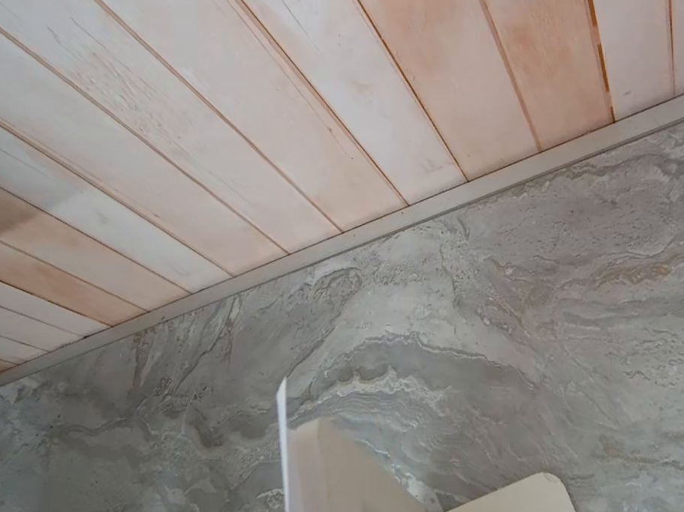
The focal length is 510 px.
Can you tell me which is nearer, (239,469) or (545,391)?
(545,391)

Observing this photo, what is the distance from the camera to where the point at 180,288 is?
640mm

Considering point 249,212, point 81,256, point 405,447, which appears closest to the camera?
point 405,447

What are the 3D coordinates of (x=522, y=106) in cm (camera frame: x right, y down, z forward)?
(14.4, -11.1, 38.7)

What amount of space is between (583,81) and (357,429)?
0.311 metres

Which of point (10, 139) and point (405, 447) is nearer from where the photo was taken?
point (405, 447)

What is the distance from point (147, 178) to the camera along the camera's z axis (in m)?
0.499

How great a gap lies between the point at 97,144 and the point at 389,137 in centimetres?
23.4

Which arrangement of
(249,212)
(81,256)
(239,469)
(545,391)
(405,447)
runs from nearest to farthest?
(545,391) → (405,447) → (239,469) → (249,212) → (81,256)

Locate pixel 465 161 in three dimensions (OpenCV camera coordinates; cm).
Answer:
(11.1, -7.8, 44.0)

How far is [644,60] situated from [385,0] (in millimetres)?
191

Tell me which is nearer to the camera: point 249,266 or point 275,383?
point 275,383

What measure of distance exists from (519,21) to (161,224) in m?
0.380

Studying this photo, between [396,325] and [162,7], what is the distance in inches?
10.27

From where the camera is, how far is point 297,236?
0.549 meters

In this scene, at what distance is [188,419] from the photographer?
532 mm

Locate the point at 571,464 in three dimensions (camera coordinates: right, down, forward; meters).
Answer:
(0.148, 0.127, 0.295)

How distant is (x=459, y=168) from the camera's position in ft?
1.468

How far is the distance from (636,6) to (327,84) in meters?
0.223

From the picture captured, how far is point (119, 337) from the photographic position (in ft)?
2.185

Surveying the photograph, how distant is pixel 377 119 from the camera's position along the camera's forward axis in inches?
16.49

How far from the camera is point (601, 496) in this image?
27.6cm

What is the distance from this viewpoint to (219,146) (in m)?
0.461
